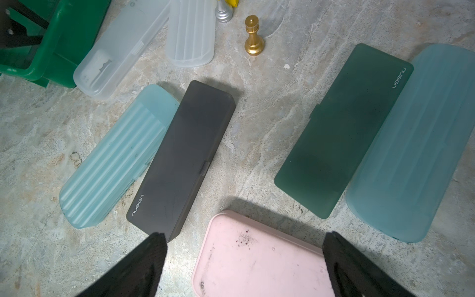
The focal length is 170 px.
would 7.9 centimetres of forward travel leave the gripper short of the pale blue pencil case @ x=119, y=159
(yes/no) Yes
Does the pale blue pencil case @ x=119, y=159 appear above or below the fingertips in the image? Above
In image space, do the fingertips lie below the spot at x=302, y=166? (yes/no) Yes
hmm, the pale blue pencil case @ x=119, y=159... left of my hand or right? Left
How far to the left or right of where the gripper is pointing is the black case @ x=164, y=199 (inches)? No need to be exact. 4 inches to the left
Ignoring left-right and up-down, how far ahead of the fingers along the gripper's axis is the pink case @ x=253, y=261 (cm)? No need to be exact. 5 centimetres
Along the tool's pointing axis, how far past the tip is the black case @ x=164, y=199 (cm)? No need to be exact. 10 centimetres
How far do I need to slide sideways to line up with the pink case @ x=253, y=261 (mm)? 14 millimetres to the right
